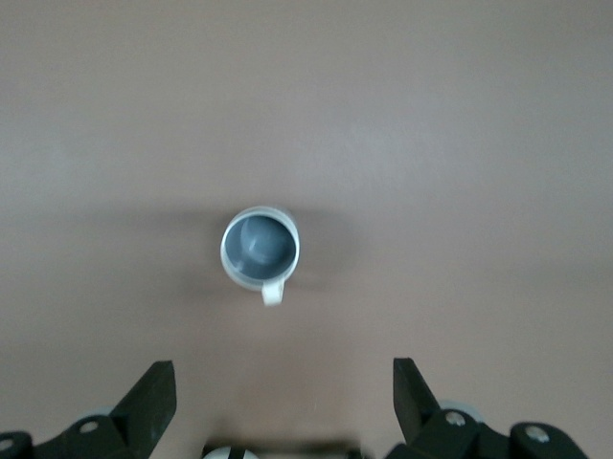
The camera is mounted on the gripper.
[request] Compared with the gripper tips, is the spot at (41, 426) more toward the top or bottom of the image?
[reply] bottom
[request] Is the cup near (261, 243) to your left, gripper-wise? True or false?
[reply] true
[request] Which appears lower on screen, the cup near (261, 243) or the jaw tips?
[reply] the jaw tips
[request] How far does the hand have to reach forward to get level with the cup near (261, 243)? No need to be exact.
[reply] approximately 12 in
